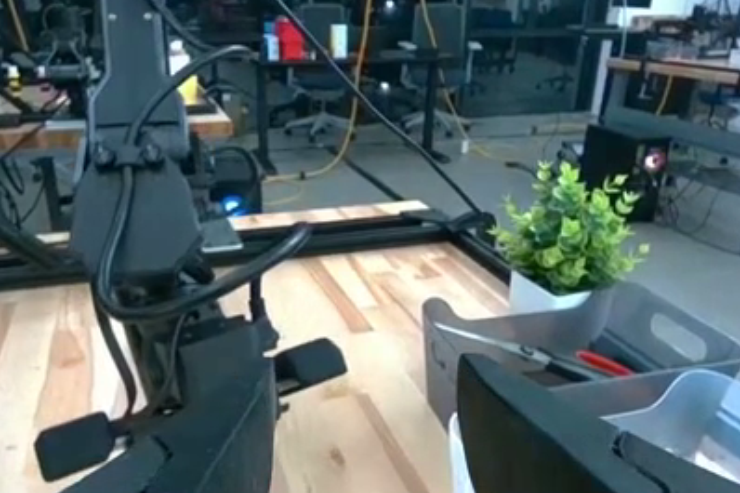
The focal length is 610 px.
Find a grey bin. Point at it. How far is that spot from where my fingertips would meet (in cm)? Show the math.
Where the fingertips would meet: pixel (379, 389), depth ~ 10.9 cm
Grey bin: pixel (651, 337), depth ~ 48.7 cm
Forward = object depth - fingertip depth = 48.7 - 10.9 = 37.8 cm
Right of the fingertips ~ 25.8 cm
Down from the fingertips ~ 2.3 cm
Straight-line distance = sqrt(forward**2 + right**2 + down**2) = sqrt(37.8**2 + 25.8**2 + 2.3**2) = 45.8 cm
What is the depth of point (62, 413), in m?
0.478
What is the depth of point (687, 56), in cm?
319.9
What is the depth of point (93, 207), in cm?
29.4
